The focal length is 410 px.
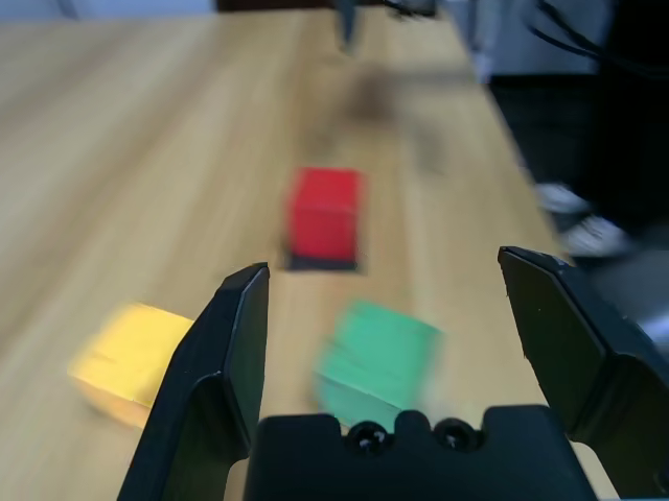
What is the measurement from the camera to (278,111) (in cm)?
39.4

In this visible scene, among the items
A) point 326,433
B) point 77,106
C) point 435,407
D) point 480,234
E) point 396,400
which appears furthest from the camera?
point 77,106

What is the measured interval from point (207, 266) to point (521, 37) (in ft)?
6.26

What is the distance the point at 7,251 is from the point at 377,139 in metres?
0.28

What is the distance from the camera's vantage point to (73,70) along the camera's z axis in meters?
0.48

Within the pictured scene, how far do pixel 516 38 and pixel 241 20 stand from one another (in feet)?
5.00

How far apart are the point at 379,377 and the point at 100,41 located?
0.63 m

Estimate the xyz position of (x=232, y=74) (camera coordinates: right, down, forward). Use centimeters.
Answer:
(-11.9, -19.8, 46.0)

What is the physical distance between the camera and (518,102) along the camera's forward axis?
1798 millimetres

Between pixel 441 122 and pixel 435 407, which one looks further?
pixel 441 122

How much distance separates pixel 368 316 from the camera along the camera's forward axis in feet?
0.56

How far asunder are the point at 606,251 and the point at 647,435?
127.2cm

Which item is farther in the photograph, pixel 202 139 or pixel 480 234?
pixel 202 139

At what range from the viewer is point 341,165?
32.8 centimetres

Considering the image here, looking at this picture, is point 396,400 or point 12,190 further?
point 12,190

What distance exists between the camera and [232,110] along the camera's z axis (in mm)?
399

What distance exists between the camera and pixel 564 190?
131.1 centimetres

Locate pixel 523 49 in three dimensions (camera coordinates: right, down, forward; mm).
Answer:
(780, -855, 1746)

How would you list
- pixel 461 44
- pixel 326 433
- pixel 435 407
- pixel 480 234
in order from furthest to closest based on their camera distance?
pixel 461 44 > pixel 480 234 > pixel 435 407 > pixel 326 433

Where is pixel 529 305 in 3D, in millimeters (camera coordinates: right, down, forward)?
(49, 14, 105)

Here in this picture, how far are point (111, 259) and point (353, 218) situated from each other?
15.3 centimetres

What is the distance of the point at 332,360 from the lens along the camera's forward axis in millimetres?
160

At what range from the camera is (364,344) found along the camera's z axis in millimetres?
164
